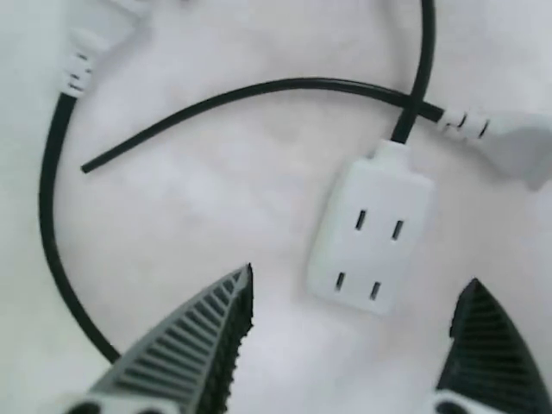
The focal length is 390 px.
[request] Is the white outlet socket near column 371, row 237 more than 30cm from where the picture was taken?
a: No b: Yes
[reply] a
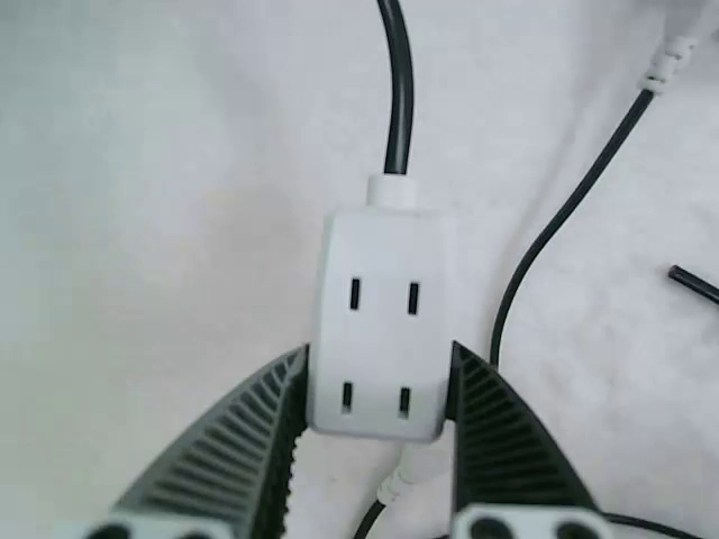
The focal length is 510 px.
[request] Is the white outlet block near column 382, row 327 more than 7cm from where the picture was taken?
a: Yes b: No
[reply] a
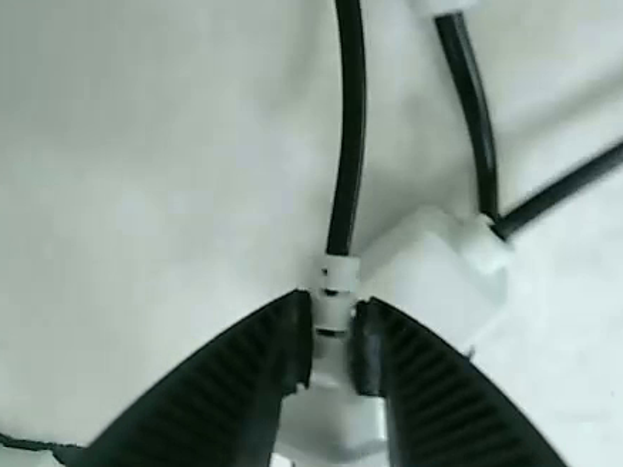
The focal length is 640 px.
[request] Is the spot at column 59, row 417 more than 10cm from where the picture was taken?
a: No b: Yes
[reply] b
